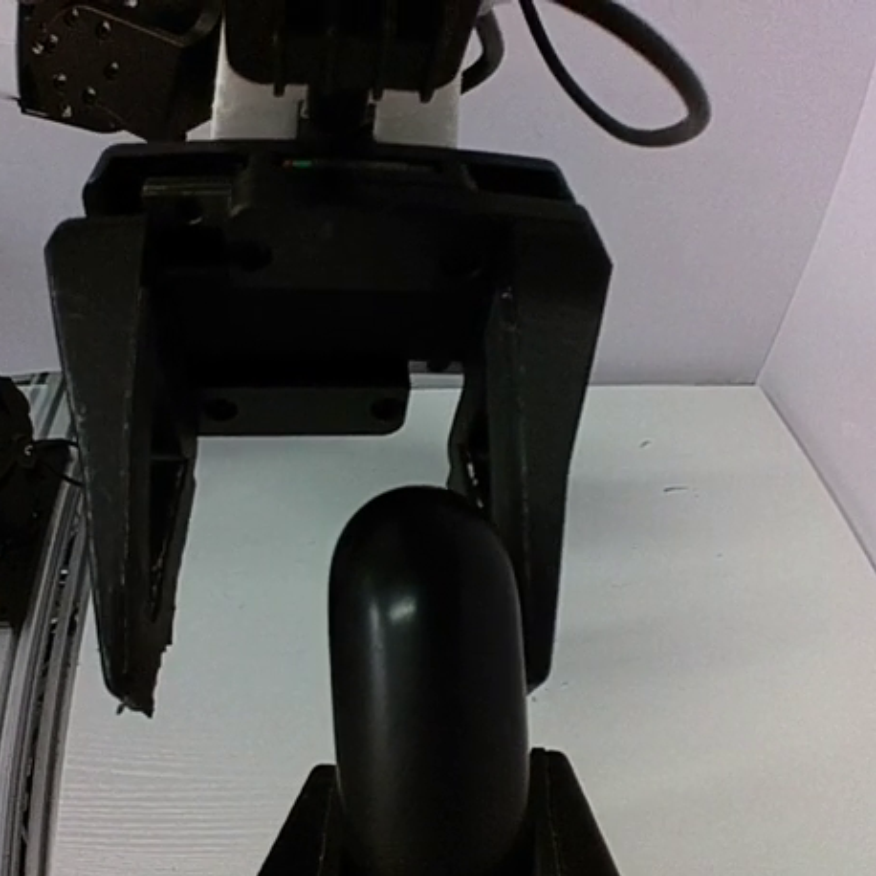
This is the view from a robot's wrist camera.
### Need to align with the black case seen at (421, 651): what's my horizontal and vertical correction?
A. 0.000 metres to the right; 0.039 metres up
B. 0.000 metres to the right; 0.039 metres down
A.

